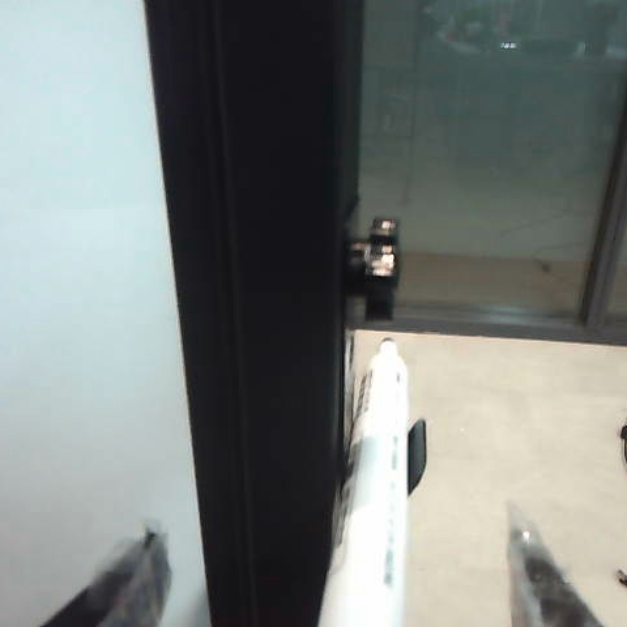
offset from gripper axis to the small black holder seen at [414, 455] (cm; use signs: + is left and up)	(-1.3, -2.7)
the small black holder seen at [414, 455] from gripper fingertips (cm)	5.6
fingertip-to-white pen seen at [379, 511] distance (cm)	2.8
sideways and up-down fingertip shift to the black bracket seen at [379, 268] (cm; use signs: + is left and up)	(-0.5, 2.6)
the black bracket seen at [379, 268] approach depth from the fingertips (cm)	4.5
